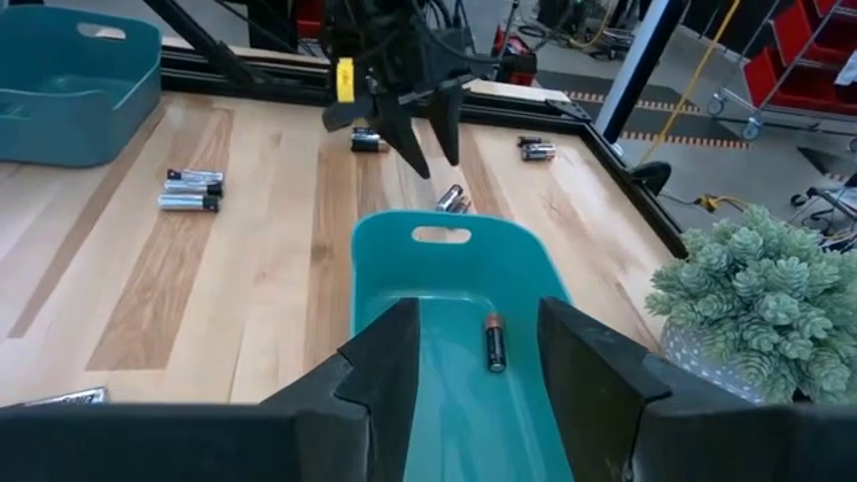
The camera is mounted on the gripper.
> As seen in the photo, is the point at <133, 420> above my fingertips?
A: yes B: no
B
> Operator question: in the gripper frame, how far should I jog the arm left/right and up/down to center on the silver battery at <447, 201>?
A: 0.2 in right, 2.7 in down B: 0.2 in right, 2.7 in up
A
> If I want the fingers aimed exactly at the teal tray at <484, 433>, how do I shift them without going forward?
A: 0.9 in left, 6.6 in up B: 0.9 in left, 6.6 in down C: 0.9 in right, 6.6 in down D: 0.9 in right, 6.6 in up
C
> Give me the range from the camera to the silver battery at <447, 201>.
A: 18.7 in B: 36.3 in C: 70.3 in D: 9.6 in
A
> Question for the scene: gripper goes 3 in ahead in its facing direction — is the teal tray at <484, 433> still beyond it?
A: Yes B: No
A
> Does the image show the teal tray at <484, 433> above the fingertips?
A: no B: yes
A
